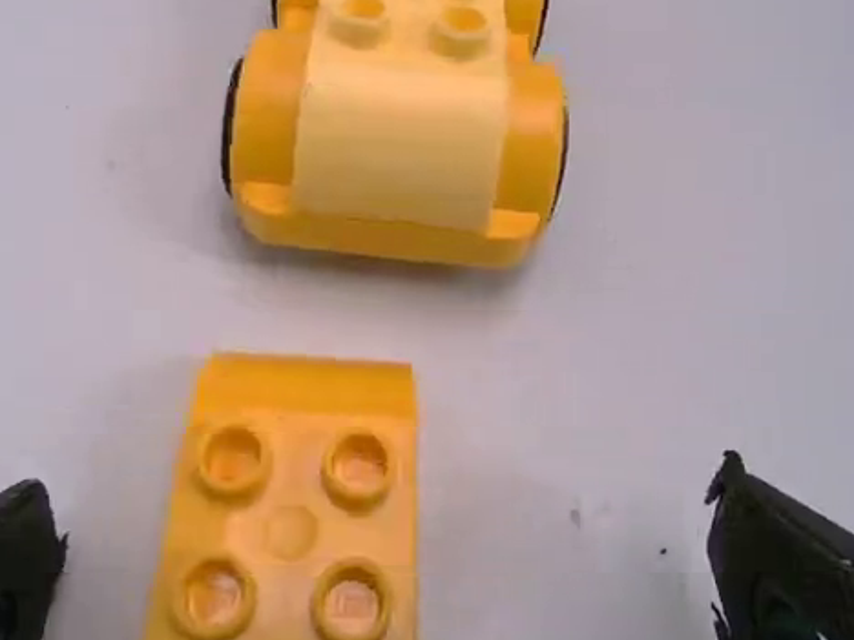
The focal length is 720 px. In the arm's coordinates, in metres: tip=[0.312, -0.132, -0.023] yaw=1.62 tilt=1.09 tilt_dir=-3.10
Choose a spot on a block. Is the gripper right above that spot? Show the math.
Block: at (292, 529)
Where the gripper would land: (384, 516)
Error right in the image ≈ -0.011 m
Error up in the image ≈ -0.003 m
Image right, in the arm's axes = (cos(yaw), sin(yaw)) = (cos(1.62), sin(1.62)) = (-0.049, 0.999)
Image up, in the arm's axes = (-sin(yaw), cos(yaw)) = (-0.999, -0.049)
Move = error right × image right + error up × image up = -0.011 × (-0.049, 0.999) + (-0.003) × (-0.999, -0.049) = (0.004, -0.011) m
Goal = tip + move = (0.312, -0.132) + (0.004, -0.011) = (0.316, -0.143) m
Distance to move = √(0.004² + (-0.011)²) = 0.012 m
Lined up (within 0.02 m)? 0.012 < 0.02, so yes
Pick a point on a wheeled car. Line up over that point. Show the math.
Wheeled car: at (402, 143)
Where the gripper would land: (384, 516)
Error right in the image ≈ 0.004 m
Error up in the image ≈ 0.052 m
Image right, in the arm's axes = (cos(yaw), sin(yaw)) = (cos(1.62), sin(1.62)) = (-0.049, 0.999)
Image up, in the arm's axes = (-sin(yaw), cos(yaw)) = (-0.999, -0.049)
Move = error right × image right + error up × image up = 0.004 × (-0.049, 0.999) + 0.052 × (-0.999, -0.049) = (-0.052, 0.001) m
Goal = tip + move = (0.312, -0.132) + (-0.052, 0.001) = (0.260, -0.131) m
Distance to move = √((-0.052)² + 0.001²) = 0.052 m
Lined up before the move (within 0.02 m)? 0.052 ≥ 0.02, so no
